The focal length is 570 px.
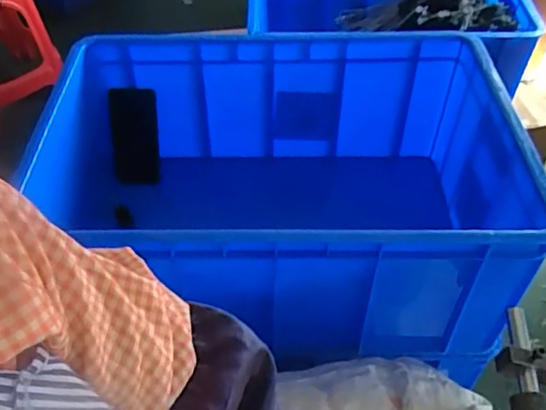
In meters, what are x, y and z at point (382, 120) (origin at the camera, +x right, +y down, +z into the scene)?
(0.188, -0.145, 0.996)

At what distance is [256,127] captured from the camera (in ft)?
3.321

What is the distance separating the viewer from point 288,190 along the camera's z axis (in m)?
1.078

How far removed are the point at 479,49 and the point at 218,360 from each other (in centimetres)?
68.2

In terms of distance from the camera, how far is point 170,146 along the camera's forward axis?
1034mm

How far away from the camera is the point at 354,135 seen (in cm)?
102.1

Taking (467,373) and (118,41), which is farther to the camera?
(118,41)

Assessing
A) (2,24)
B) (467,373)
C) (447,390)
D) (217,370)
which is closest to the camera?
(217,370)

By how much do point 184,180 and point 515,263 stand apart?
621mm

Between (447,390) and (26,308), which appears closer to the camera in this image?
(26,308)

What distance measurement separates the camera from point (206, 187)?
107.1cm

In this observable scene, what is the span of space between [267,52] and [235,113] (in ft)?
0.427

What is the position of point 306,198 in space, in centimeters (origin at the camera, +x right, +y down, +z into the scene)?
(6.4, -1.2, 108.4)

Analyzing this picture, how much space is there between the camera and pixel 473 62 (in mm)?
874

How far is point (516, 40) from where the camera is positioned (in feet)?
3.995

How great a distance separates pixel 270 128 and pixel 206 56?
0.178 metres

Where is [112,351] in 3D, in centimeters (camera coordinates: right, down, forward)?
(-8.0, 7.3, 28.3)

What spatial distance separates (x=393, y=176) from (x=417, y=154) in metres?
0.058

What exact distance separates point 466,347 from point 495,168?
23.3cm

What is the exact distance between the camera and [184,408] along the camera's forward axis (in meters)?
0.312

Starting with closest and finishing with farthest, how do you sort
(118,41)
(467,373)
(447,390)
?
(447,390) < (467,373) < (118,41)

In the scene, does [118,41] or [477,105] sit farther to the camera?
[118,41]

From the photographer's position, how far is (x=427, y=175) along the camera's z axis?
1057mm
